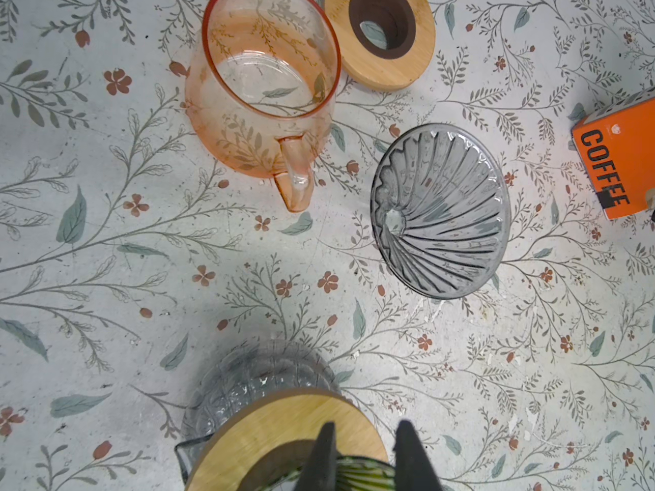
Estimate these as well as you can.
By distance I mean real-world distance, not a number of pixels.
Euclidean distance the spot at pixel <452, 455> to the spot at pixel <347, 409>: 20cm
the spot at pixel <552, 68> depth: 36cm
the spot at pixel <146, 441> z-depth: 25cm
